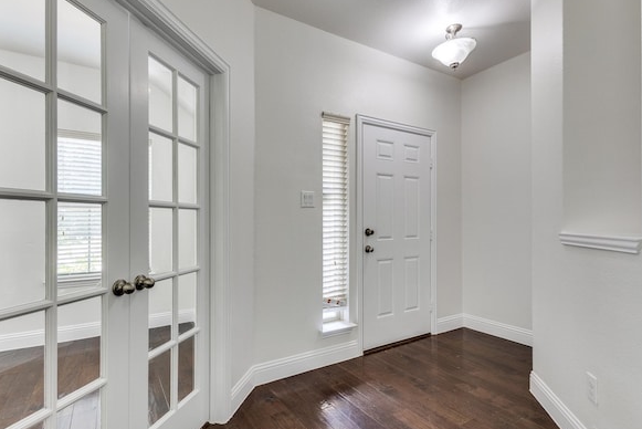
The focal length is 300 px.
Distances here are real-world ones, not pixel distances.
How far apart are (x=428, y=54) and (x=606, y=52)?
142 cm

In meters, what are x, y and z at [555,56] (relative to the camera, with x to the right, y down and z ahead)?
(1.40, -0.94, 1.88)

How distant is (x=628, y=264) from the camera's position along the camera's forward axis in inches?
51.2

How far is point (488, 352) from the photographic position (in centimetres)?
272

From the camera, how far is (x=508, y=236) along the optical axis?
3006 mm

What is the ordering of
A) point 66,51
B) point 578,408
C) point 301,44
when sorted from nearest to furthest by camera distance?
point 66,51, point 578,408, point 301,44

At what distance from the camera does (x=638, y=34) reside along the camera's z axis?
1.62m

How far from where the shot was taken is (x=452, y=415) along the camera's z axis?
1.82m

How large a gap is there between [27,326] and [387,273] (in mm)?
2485

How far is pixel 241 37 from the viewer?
6.55 feet

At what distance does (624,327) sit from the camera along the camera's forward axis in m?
1.30

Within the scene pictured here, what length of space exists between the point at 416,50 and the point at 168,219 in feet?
8.50

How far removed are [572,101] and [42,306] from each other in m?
2.64

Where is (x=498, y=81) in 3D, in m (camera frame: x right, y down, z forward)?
(1.77, -1.32, 3.11)

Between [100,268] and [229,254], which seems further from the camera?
[229,254]

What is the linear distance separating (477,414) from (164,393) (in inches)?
70.0

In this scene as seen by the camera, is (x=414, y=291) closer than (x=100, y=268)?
No

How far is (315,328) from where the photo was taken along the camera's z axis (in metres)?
2.41

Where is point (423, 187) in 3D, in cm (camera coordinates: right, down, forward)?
(104, -27, 313)

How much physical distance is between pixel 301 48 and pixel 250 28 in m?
0.43

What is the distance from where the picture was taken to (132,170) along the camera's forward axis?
49.2 inches

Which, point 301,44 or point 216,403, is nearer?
point 216,403

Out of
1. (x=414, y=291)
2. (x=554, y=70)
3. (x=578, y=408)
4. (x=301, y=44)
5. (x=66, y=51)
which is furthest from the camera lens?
(x=414, y=291)
